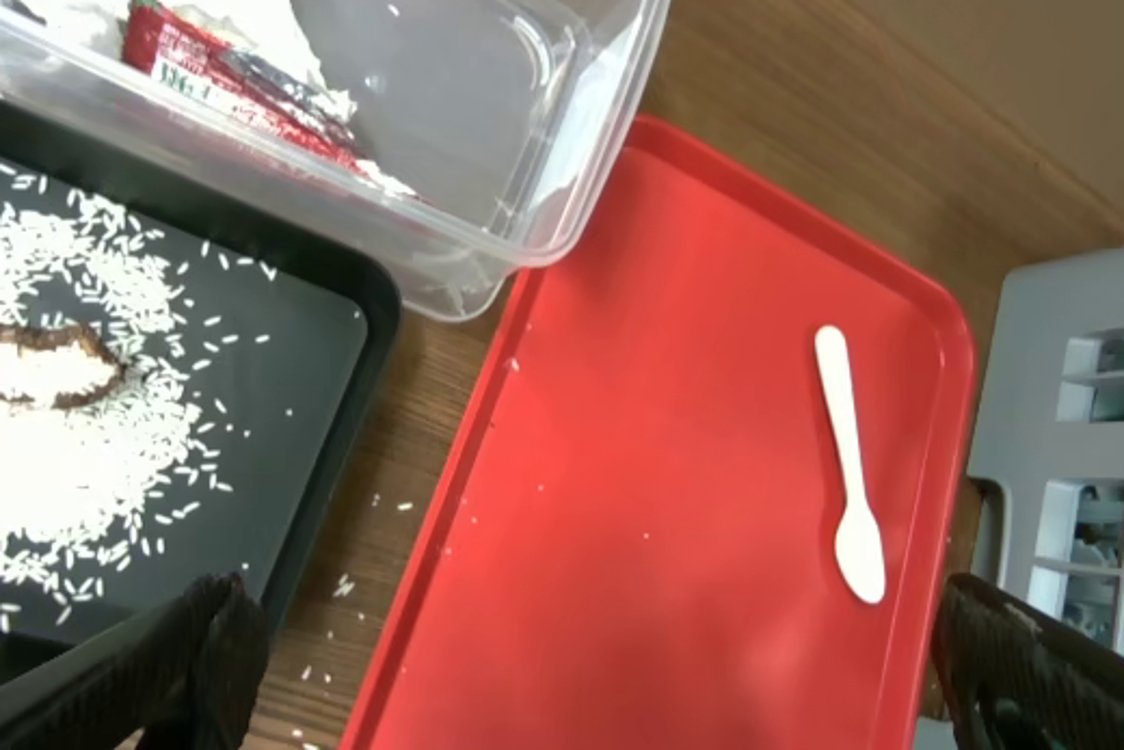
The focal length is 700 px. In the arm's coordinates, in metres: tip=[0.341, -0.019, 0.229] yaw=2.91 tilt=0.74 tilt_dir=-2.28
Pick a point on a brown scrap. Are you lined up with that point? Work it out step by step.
Brown scrap: pixel (39, 340)
Going straight down, the gripper lands at: (389, 529)
Offset right in the picture: about -0.130 m
Offset up in the picture: about 0.068 m
Picture right, in the arm's axes = (cos(yaw), sin(yaw)) = (cos(2.91), sin(2.91)) = (-0.973, 0.230)
Picture up, in the arm's axes = (-sin(yaw), cos(yaw)) = (-0.230, -0.973)
Move = offset right * picture right + offset up * picture up = -0.130 * (-0.973, 0.230) + 0.068 * (-0.230, -0.973) = (0.111, -0.096) m
New position = tip + move = (0.341, -0.019) + (0.111, -0.096) = (0.452, -0.115) m
Distance to move = sqrt(0.111^2 + (-0.096)^2) = 0.147 m
Lined up (within 0.02 m)? 0.147 >= 0.02, so no
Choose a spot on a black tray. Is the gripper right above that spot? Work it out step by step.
Black tray: pixel (331, 316)
Going straight down, the gripper lands at: (389, 529)
Offset right in the picture: about -0.031 m
Offset up in the picture: about 0.094 m
Picture right, in the arm's axes = (cos(yaw), sin(yaw)) = (cos(2.91), sin(2.91)) = (-0.973, 0.230)
Picture up, in the arm's axes = (-sin(yaw), cos(yaw)) = (-0.230, -0.973)
Move = offset right * picture right + offset up * picture up = -0.031 * (-0.973, 0.230) + 0.094 * (-0.230, -0.973) = (0.009, -0.099) m
New position = tip + move = (0.341, -0.019) + (0.009, -0.099) = (0.350, -0.118) m
Distance to move = sqrt(0.009^2 + (-0.099)^2) = 0.099 m
Lined up (within 0.02 m)? 0.099 >= 0.02, so no
